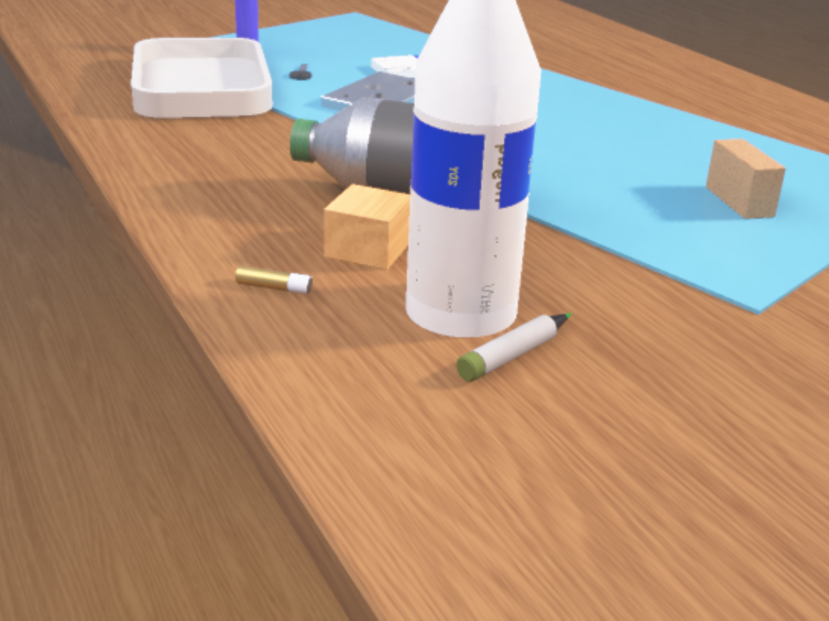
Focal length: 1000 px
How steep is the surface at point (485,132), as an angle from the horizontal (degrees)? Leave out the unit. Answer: 90
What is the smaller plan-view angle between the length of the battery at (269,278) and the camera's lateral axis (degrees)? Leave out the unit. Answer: 13
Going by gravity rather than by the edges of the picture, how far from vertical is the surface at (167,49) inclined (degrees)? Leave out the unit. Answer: 0
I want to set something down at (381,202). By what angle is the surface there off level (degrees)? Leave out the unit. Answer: 0
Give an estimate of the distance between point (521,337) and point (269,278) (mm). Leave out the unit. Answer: 154
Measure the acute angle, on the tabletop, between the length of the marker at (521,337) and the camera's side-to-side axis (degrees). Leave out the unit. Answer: 44
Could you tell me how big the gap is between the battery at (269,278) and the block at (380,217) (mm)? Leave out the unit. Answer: 40
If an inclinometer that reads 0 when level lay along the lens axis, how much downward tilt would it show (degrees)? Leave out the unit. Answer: 30
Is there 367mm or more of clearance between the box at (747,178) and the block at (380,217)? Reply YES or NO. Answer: NO
